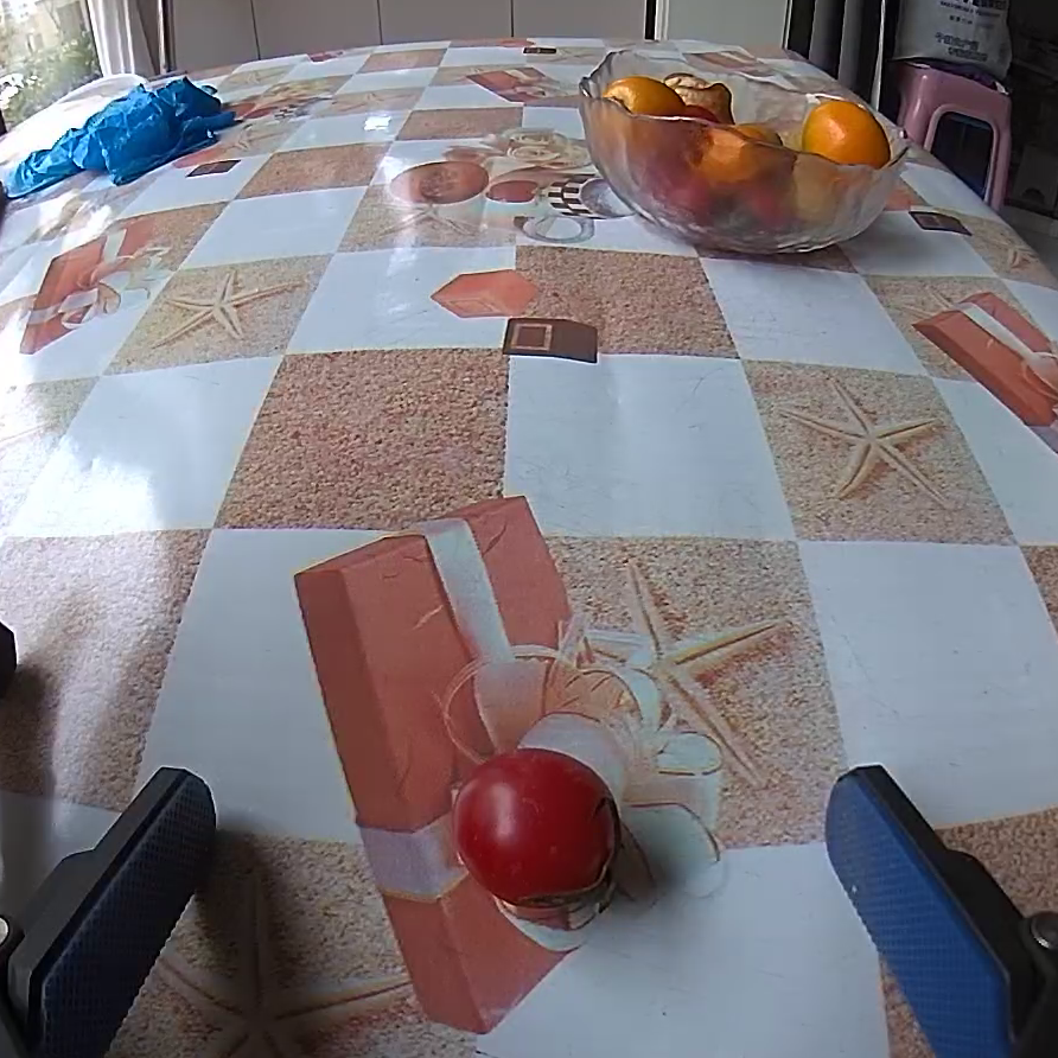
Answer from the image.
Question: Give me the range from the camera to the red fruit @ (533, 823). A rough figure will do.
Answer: Approximately 0.09 m.

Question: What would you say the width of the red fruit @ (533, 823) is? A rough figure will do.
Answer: Approximately 0.02 m.

